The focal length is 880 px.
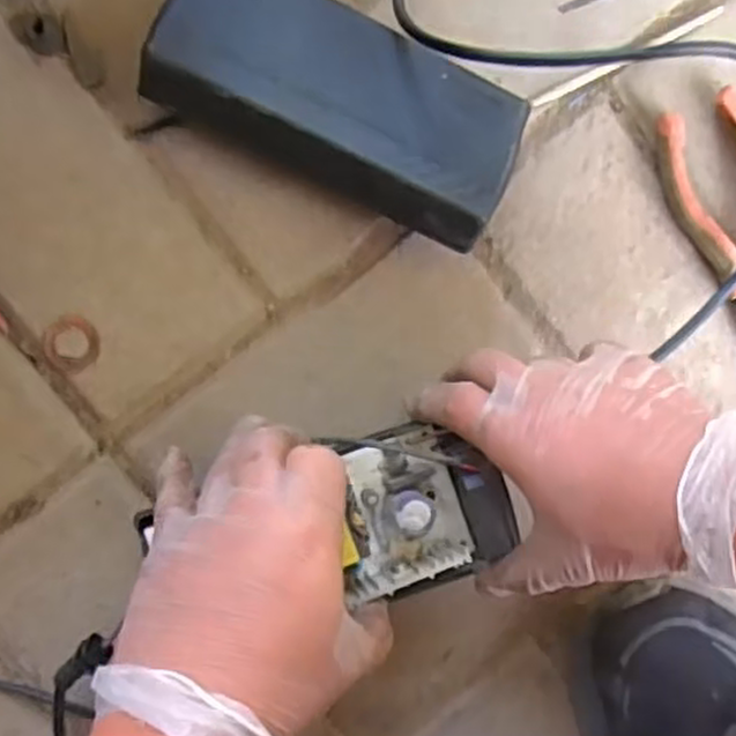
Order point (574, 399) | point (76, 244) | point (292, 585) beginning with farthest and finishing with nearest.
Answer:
point (76, 244) → point (574, 399) → point (292, 585)

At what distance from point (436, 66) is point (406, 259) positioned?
89 mm

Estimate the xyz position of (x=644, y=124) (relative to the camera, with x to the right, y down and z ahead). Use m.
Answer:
(0.136, -0.120, 0.431)

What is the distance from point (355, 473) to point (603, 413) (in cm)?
11.8

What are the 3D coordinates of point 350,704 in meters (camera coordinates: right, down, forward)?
(-0.009, 0.168, 0.434)

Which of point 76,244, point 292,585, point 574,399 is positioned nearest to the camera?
point 292,585

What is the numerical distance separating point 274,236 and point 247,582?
0.613ft

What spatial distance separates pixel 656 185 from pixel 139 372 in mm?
268

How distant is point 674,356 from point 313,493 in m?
0.216

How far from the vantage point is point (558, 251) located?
43.5 cm

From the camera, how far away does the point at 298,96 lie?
378 millimetres

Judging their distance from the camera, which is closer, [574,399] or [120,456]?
[574,399]

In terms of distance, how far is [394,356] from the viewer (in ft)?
1.400

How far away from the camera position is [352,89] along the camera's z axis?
0.386m

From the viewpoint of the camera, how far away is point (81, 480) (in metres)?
0.418

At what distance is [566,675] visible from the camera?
43.8 centimetres

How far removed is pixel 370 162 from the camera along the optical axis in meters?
0.377

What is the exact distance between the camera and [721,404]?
44.1 cm

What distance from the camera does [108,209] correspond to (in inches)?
16.49

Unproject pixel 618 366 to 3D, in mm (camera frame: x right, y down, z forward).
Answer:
(104, -1, 358)

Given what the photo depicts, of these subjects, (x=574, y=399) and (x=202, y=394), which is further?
(x=202, y=394)

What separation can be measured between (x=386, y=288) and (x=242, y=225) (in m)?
0.075

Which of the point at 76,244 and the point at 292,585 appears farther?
the point at 76,244
